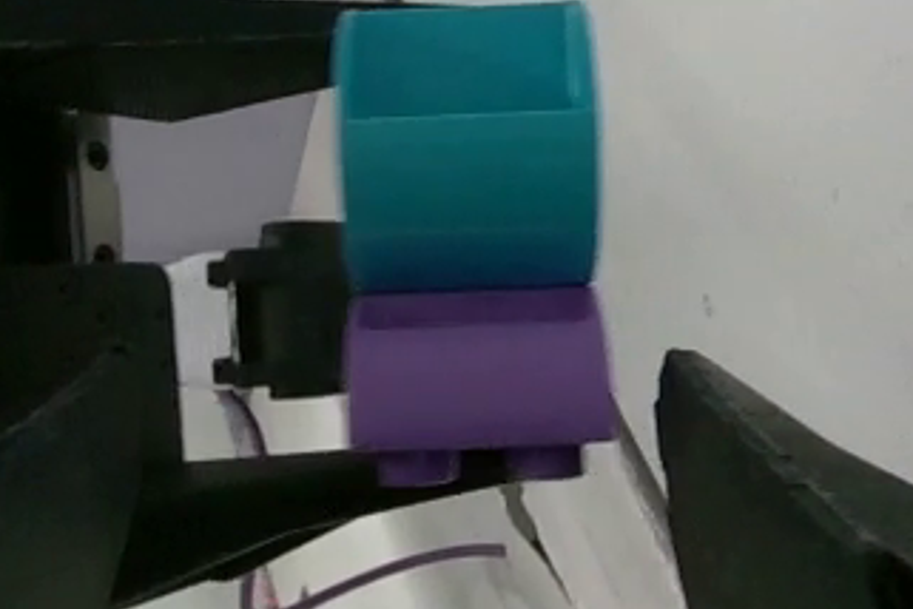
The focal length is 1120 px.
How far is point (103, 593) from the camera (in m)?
0.128
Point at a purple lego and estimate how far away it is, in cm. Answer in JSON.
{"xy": [467, 368], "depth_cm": 13.4}
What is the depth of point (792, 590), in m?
0.089
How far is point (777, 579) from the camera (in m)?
0.093
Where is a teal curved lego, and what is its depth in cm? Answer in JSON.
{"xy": [467, 103], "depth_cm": 13.6}
